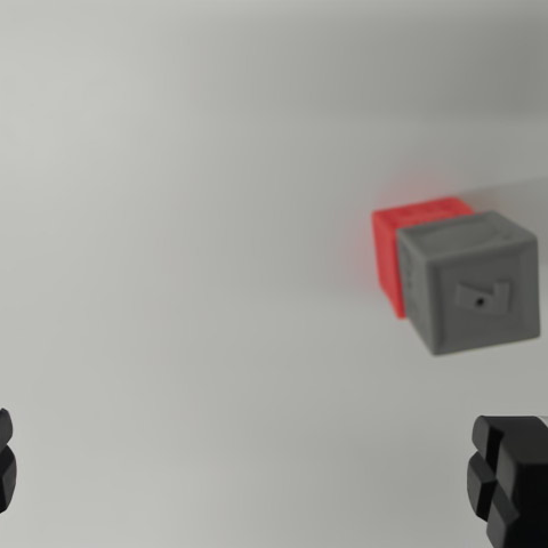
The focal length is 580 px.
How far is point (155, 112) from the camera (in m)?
0.358
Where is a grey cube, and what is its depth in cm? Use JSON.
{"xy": [468, 268], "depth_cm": 28.6}
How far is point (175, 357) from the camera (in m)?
0.419
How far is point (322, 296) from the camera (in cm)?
40.2
